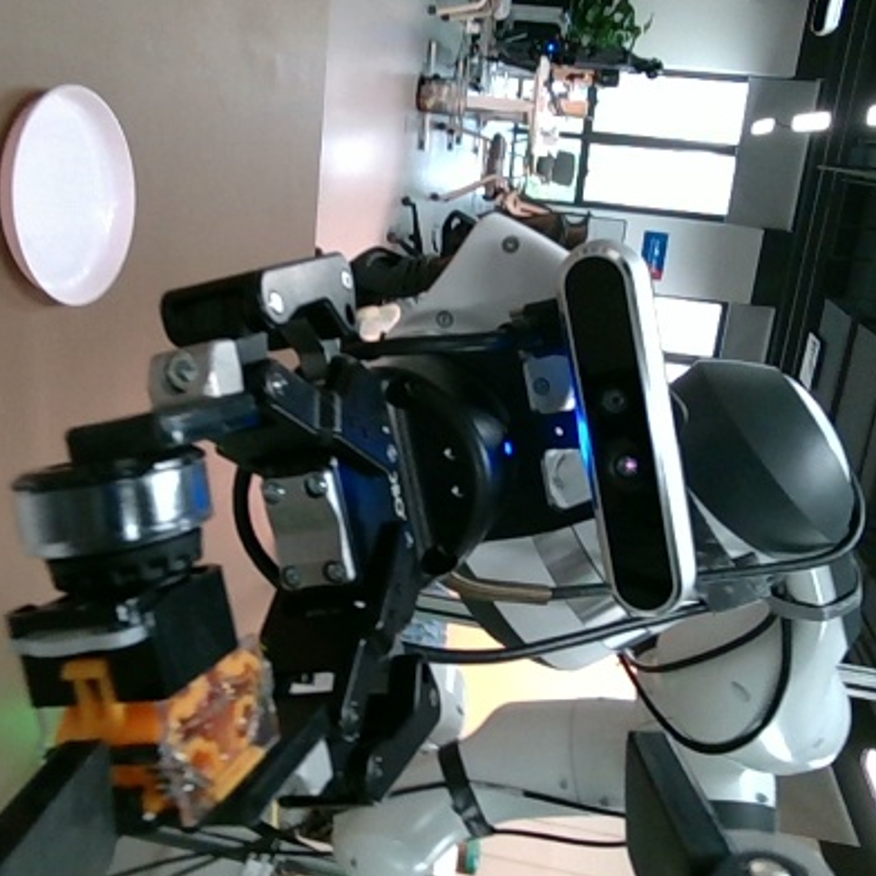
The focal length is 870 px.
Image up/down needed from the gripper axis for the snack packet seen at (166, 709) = up
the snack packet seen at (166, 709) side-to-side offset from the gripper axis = left: 0.029 metres
